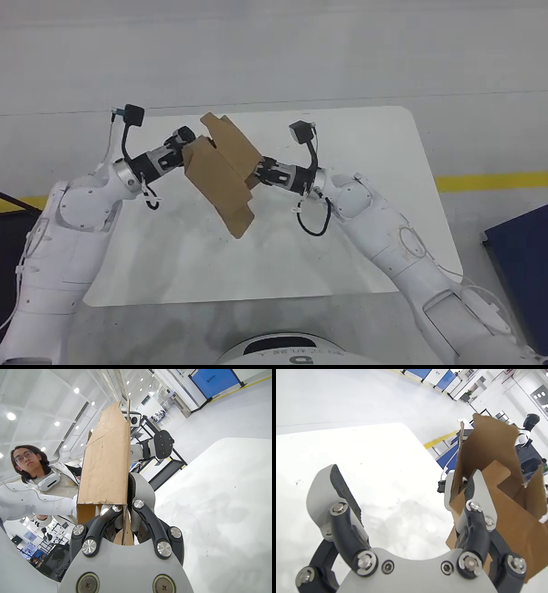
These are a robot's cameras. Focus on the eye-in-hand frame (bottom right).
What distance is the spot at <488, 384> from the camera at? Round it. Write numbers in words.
Two hundred seventeen inches.
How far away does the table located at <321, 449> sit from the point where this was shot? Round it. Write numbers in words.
Fifteen inches.
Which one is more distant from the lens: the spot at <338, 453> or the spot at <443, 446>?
The spot at <443, 446>.
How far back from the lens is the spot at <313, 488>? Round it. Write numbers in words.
Three inches.
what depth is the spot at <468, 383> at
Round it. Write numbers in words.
Two hundred inches.
